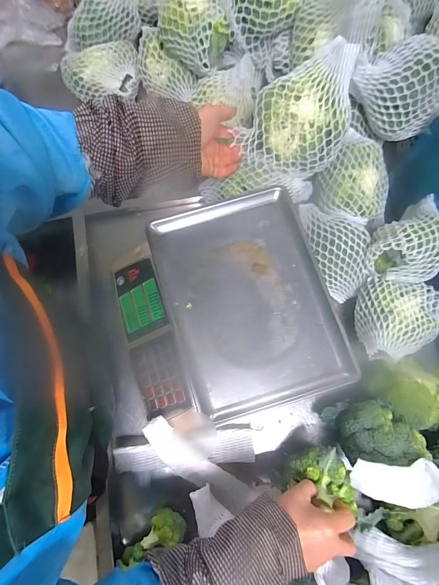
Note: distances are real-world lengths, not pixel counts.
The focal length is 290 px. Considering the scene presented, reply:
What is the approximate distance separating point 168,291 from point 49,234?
34.0 centimetres

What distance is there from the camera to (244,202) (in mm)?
499

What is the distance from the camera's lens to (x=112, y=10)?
0.606 metres

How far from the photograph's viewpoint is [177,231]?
1.597 feet

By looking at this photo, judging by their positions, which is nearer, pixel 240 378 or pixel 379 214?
pixel 240 378

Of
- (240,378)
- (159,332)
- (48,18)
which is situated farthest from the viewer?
(48,18)

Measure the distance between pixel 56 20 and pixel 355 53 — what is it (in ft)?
2.179

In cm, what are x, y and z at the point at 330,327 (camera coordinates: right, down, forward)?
(16.8, 5.9, 43.6)

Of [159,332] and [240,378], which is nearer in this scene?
[240,378]

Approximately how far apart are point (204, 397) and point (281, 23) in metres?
0.610

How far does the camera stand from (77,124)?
355 mm

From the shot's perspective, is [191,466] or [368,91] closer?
[191,466]

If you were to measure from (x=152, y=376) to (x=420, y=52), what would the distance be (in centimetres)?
61.9

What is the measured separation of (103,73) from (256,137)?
0.330 metres

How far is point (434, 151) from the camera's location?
0.531 m

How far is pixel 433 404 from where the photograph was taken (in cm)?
40.9

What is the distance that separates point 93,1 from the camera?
598 millimetres

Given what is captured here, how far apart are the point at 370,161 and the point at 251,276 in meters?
0.293

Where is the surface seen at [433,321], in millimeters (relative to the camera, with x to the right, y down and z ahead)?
(343, 52, 468)

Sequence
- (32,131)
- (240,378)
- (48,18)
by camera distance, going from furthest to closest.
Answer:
1. (48,18)
2. (240,378)
3. (32,131)

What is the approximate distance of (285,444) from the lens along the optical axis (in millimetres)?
487

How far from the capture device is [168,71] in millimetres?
599

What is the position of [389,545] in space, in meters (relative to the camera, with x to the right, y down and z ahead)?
(0.241, 0.360, 0.359)
